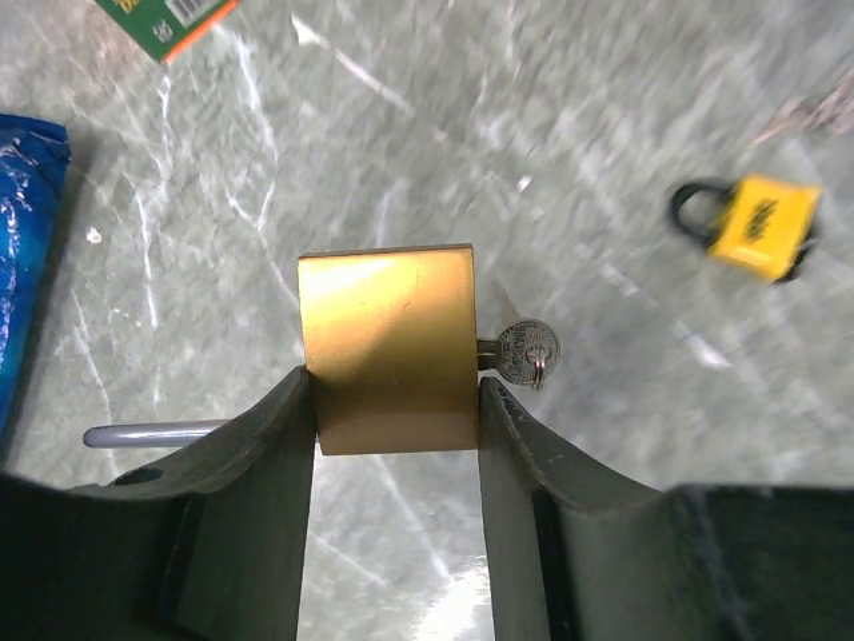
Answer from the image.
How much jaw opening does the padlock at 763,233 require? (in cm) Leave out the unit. 4.5
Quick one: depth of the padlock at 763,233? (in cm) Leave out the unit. 26.0
